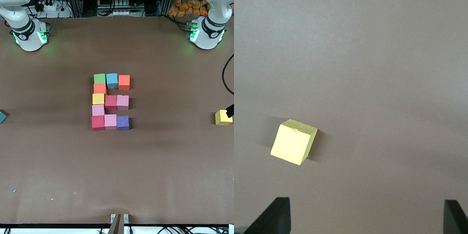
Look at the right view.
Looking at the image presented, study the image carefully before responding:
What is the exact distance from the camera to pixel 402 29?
49.8 cm

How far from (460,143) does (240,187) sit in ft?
1.566

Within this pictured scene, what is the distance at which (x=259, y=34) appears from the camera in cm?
52.7

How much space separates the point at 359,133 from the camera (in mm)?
544

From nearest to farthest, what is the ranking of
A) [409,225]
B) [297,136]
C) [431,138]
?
[297,136] < [431,138] < [409,225]

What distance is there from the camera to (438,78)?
0.508 m

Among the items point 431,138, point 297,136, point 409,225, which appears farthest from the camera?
point 409,225

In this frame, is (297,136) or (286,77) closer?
(297,136)

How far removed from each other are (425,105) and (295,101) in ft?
0.866

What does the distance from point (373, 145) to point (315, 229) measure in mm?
231

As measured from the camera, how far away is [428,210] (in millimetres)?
560

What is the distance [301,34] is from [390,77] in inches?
7.55

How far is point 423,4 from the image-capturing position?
1.594 ft

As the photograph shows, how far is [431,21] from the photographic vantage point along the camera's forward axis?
49.0 centimetres

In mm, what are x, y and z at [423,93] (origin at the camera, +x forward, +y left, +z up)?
(516, -146, 48)

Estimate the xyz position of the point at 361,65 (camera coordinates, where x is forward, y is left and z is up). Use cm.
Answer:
(51.8, -2.2, 10.3)

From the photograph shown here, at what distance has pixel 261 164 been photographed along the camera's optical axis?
576mm

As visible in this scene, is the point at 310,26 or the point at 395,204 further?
the point at 395,204

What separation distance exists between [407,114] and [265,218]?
43.4 cm

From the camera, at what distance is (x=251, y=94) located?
551 mm

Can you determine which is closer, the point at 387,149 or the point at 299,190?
the point at 387,149

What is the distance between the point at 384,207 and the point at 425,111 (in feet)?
0.752

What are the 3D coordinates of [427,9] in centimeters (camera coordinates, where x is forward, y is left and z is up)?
(48.7, -14.8, 20.8)
